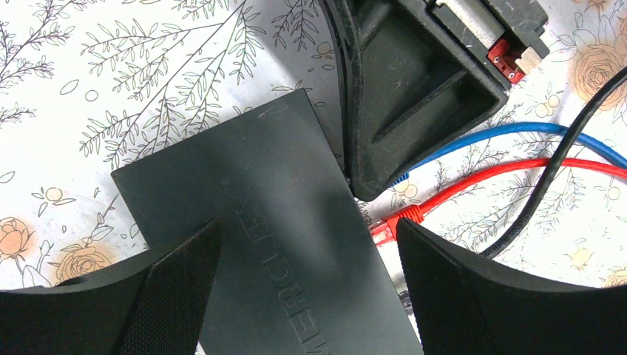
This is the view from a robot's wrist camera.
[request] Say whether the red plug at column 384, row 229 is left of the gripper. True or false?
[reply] False.
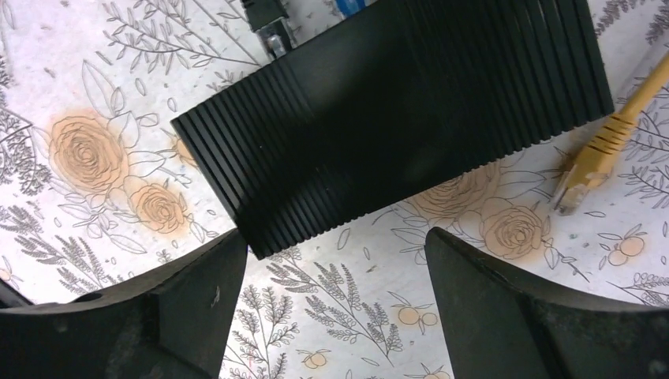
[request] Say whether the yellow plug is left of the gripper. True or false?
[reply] False.
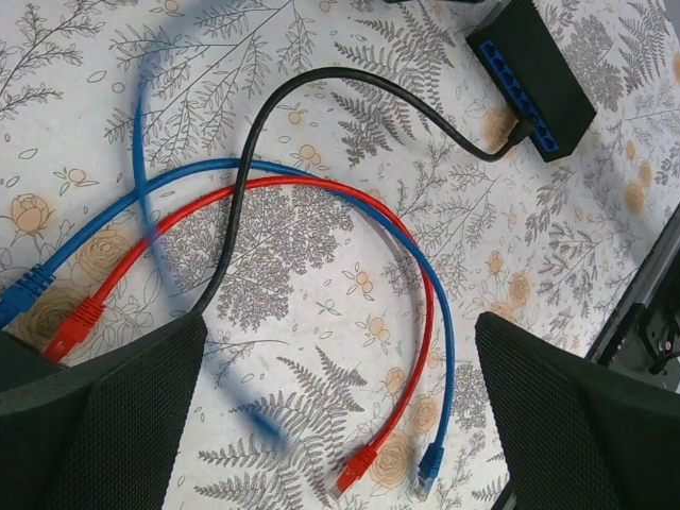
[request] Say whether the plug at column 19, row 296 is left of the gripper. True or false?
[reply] True.
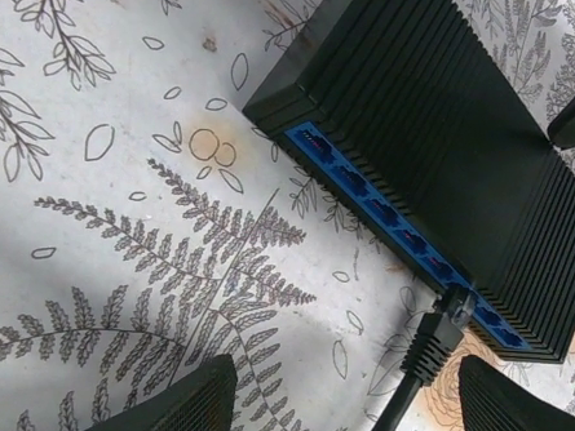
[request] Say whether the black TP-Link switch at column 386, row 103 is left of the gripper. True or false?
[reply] False.
